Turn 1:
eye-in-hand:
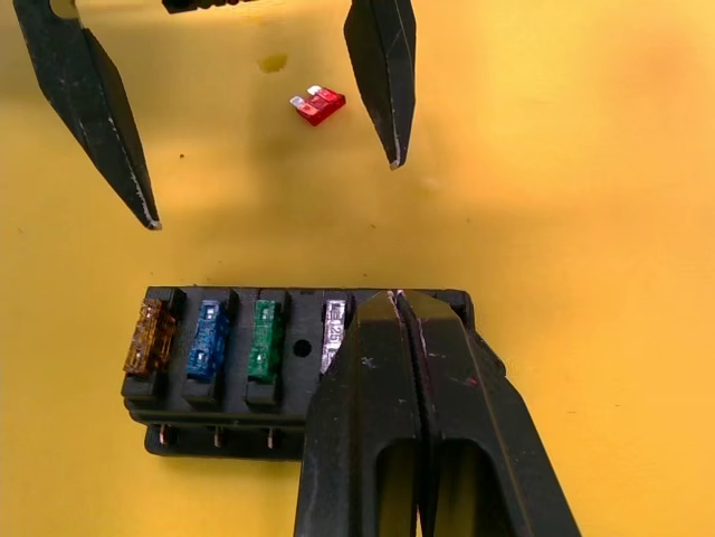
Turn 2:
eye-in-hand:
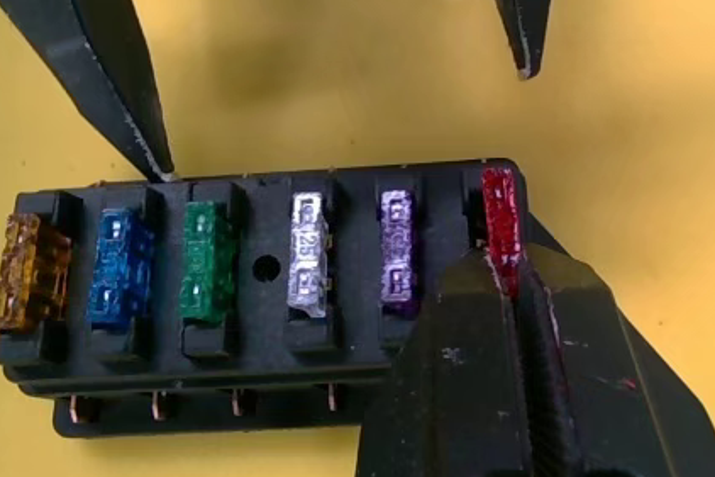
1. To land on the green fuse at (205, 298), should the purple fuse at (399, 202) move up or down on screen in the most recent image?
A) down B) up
A)
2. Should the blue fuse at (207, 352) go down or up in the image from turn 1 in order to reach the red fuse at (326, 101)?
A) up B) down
A)
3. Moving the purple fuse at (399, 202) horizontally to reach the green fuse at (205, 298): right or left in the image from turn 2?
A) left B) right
A)
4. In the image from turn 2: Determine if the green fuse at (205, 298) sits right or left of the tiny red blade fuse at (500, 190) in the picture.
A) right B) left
B)
